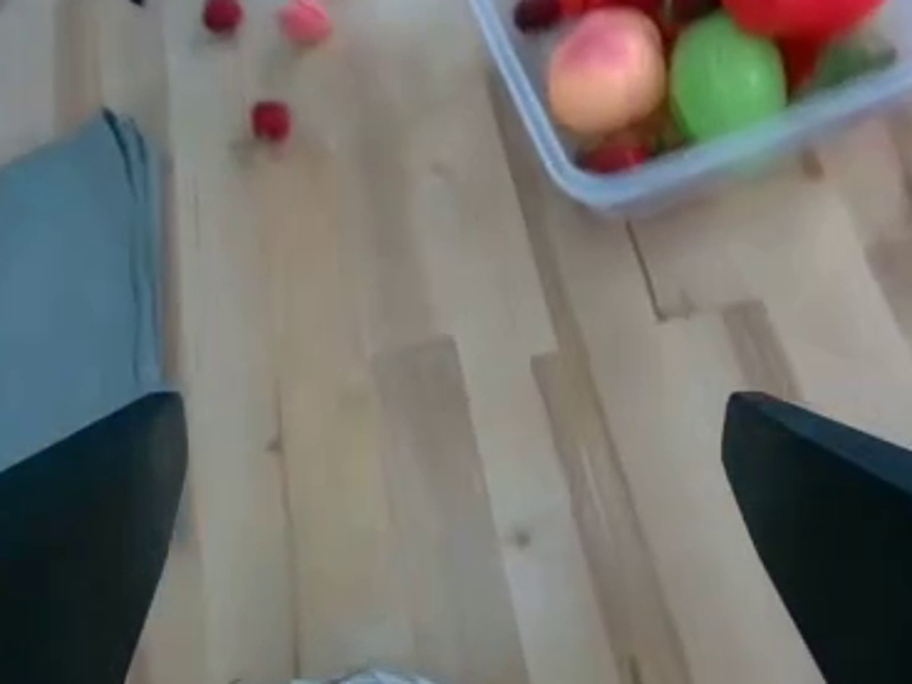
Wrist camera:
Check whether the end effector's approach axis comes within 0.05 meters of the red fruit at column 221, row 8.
No
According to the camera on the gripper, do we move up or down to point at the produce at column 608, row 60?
The answer is up.
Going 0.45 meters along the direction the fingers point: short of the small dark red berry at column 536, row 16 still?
No
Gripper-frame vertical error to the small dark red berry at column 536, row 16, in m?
You'd move 0.042 meters up.
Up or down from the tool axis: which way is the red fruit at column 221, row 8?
It's up.
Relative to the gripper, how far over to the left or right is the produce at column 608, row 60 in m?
From here, 0.077 meters to the right.
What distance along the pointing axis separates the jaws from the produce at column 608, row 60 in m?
Approximately 0.265 meters.
